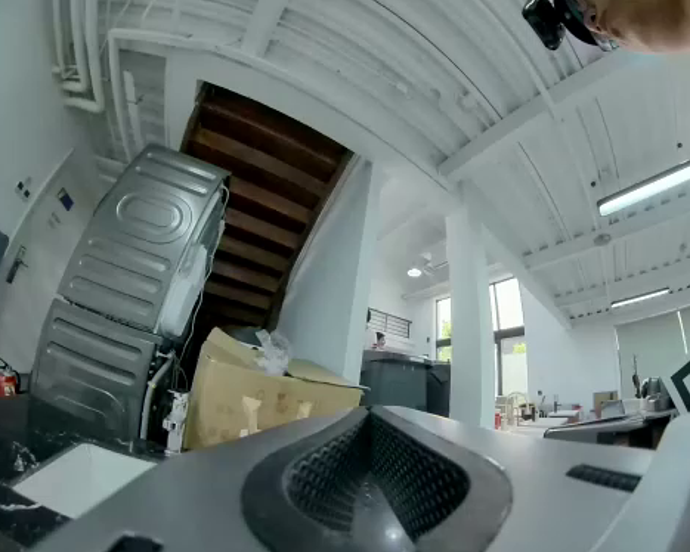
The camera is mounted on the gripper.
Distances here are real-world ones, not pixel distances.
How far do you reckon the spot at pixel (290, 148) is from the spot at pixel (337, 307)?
126.8 centimetres
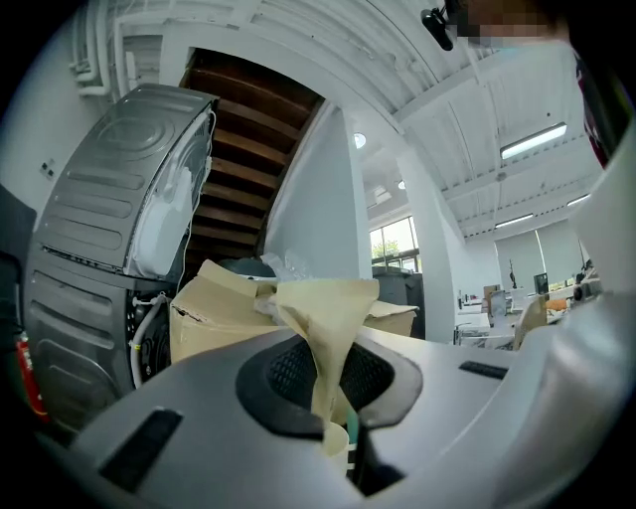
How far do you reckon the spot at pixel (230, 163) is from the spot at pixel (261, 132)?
42.2 centimetres
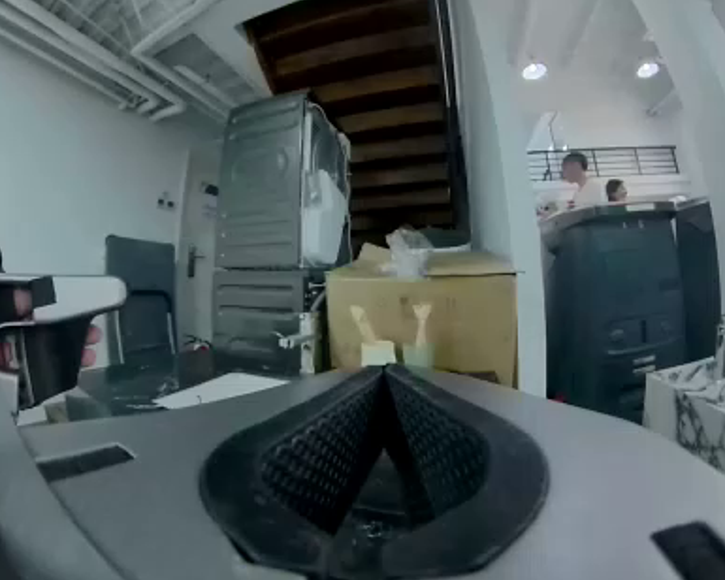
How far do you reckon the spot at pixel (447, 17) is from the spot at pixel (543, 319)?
182.3 centimetres
